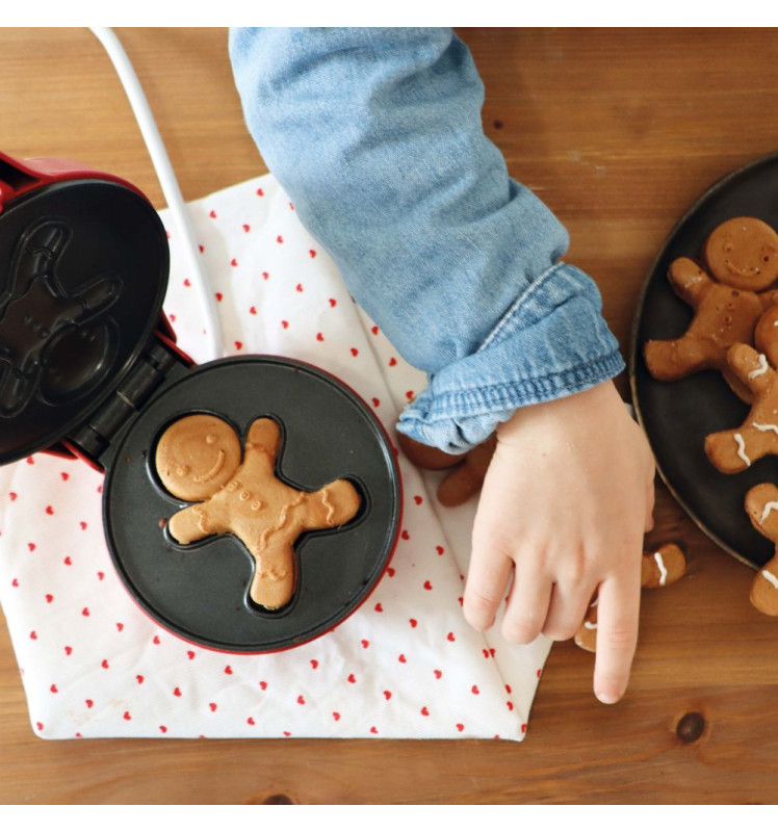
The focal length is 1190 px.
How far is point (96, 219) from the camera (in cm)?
39.8
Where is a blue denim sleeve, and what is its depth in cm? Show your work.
Pixel: (423, 218)
Edge pixels: (295, 31), (548, 399)
Span in pixels = √((548 - 295)² + (399 - 31)²) = 447 px
Real span ≈ 16.8 cm
Depth = focal length · real span / span in pixels = 1190 · 16.8 / 447 = 44.7 cm
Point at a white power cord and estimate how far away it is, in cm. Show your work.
Pixel: (163, 180)
Edge pixels: (104, 27), (223, 352)
Span in pixels = √((223 - 104)² + (352 - 27)²) = 346 px
Real span ≈ 14.7 cm
Depth = focal length · real span / span in pixels = 1190 · 14.7 / 346 = 50.6 cm
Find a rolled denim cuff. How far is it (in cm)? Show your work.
Pixel: (520, 363)
Edge pixels: (412, 438), (601, 303)
Span in pixels = √((601 - 412)² + (438 - 303)²) = 232 px
Real span ≈ 8.6 cm
Depth = focal length · real span / span in pixels = 1190 · 8.6 / 232 = 44.1 cm
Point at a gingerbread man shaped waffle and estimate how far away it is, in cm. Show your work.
Pixel: (244, 497)
Edge pixels: (165, 431), (294, 539)
Span in pixels = √((294 - 165)² + (539 - 431)²) = 168 px
Real span ≈ 6.6 cm
Depth = focal length · real span / span in pixels = 1190 · 6.6 / 168 = 46.8 cm
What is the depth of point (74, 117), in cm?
52.0
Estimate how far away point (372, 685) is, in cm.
50.1
